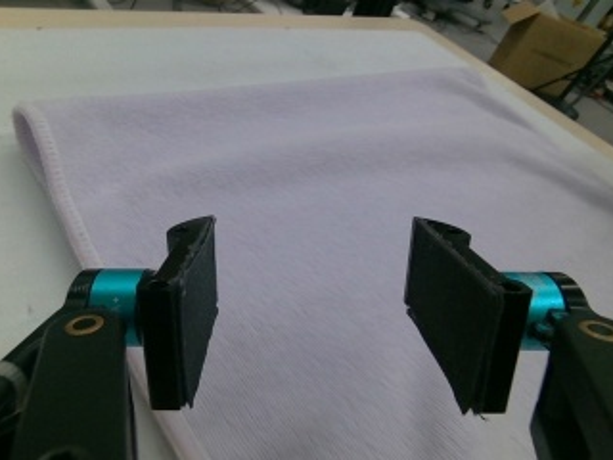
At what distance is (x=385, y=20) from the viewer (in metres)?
0.48

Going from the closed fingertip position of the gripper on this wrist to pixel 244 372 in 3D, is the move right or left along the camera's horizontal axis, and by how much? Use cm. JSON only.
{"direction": "left", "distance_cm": 2.2}

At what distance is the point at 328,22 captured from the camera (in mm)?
418

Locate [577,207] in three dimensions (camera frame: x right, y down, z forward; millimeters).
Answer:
(189, -16, 306)

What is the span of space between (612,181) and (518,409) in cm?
27.1

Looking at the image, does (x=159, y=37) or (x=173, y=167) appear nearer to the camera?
(x=173, y=167)

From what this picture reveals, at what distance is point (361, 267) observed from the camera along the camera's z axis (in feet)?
0.64

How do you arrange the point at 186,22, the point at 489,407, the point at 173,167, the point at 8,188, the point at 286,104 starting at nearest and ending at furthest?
the point at 489,407 < the point at 8,188 < the point at 173,167 < the point at 286,104 < the point at 186,22

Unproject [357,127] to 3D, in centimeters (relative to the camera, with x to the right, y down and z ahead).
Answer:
(3.4, -7.0, 28.6)

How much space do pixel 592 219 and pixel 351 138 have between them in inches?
6.99

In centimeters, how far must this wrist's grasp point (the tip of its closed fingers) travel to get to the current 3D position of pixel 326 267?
7.6

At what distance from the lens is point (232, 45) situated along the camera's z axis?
1.034 ft

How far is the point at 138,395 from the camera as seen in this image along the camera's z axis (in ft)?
0.36

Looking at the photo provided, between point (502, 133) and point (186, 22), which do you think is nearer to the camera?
point (186, 22)

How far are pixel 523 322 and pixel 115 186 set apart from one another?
0.17 metres

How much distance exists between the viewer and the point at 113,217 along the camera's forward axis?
169 millimetres

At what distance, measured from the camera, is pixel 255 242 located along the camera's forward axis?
0.18 meters

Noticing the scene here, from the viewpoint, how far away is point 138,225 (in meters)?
0.17

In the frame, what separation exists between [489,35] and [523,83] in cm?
70.5

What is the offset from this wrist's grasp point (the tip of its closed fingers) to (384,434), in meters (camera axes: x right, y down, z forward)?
(0.026, 0.063, 0.031)

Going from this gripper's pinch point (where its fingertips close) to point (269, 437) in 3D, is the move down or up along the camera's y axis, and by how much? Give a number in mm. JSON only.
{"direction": "down", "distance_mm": 58}

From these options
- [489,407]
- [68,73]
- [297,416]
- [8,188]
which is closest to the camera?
[489,407]

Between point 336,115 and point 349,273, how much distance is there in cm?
13.8

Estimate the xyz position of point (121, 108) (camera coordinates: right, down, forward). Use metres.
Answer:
(-0.098, -0.065, 0.212)

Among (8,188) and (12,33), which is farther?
(12,33)

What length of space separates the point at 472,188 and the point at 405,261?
100 mm

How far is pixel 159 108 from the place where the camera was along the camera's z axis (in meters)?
0.23
